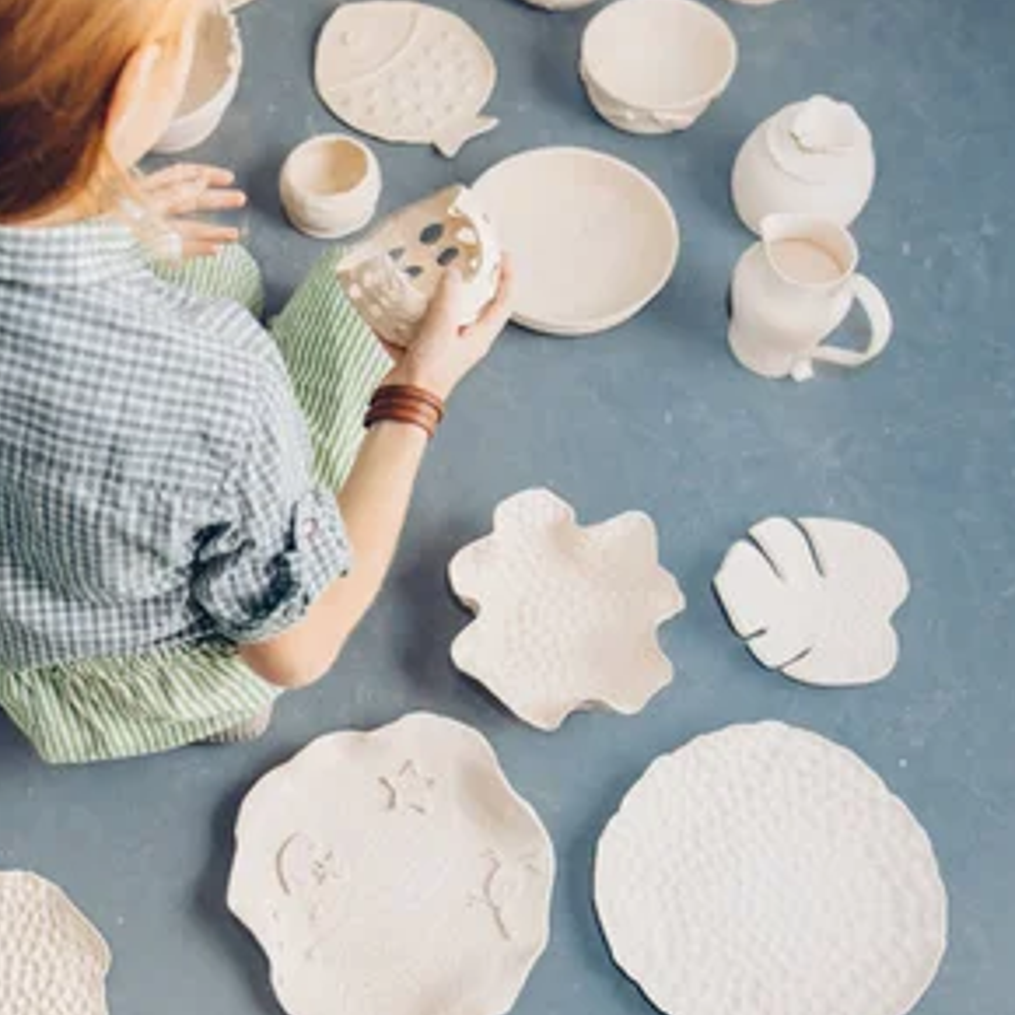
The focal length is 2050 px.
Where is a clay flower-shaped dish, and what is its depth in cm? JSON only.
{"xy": [565, 610], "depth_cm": 156.2}
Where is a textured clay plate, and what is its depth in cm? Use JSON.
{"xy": [579, 239], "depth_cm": 166.7}
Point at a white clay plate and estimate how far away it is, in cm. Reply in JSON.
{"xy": [393, 883], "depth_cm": 149.7}
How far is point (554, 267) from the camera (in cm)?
165.9
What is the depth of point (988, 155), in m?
1.720
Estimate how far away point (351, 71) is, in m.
1.726
